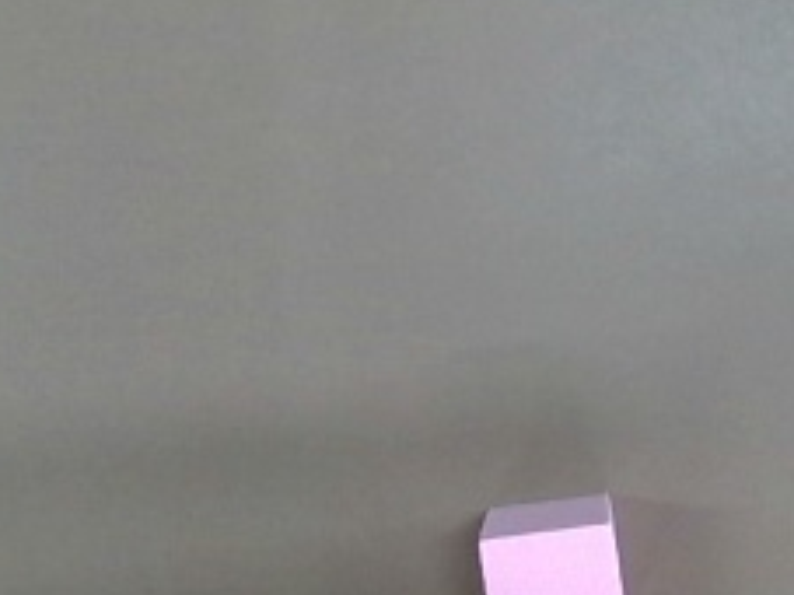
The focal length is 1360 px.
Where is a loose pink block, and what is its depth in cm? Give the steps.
Pixel: (550, 579)
Endpoints: (482, 592), (621, 572)
Apparent size = √((621 - 482)² + (592 - 572)²) = 140 px
Real size ≈ 6.2 cm
Depth = focal length · real size / apparent size = 1360 · 6.2 / 140 = 60.2 cm
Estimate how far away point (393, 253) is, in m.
0.647
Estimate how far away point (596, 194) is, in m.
0.642
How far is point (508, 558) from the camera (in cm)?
60.4
